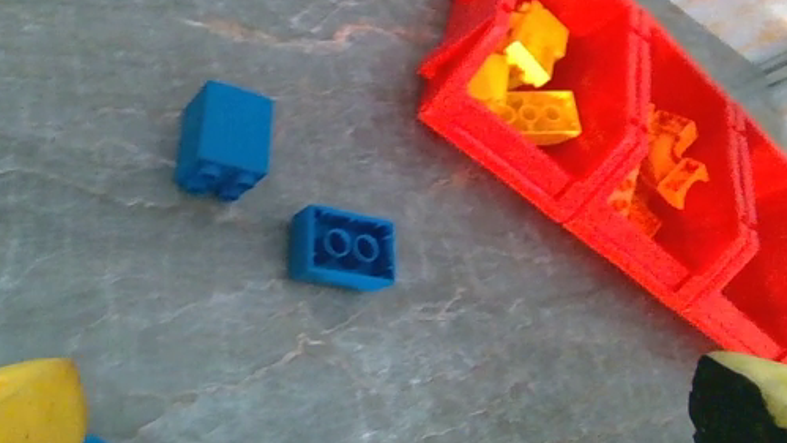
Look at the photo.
sideways offset of the flat blue brick from fingertips: Left: 2 cm.
fingertips to the red tray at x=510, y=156 along approach axis: 26 cm.
TCP lateral offset to the blue cube: Left: 7 cm.
